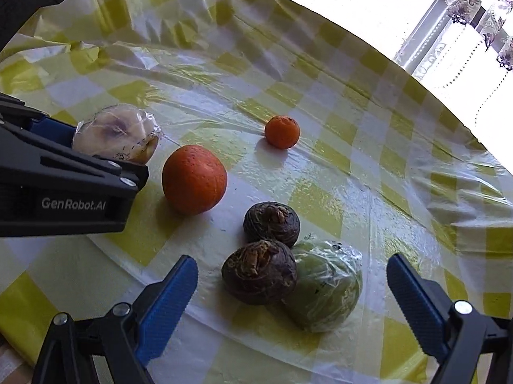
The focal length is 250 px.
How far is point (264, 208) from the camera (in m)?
0.17
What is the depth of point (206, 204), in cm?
14.9
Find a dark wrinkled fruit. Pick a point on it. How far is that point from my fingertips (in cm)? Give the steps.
Where the fingertips would meet: at (295, 258), depth ≈ 12.9 cm
Dark wrinkled fruit: at (259, 274), depth ≈ 12.0 cm
Ahead = object depth − fingertip depth = 12.0 − 12.9 = -0.9 cm
Right of the fingertips ≈ -1.8 cm
Down from the fingertips ≈ 0.6 cm
Distance = √(ahead² + right² + down²) = √((-0.9)² + (-1.8)² + 0.6²) = 2.1 cm
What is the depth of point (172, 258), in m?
0.13
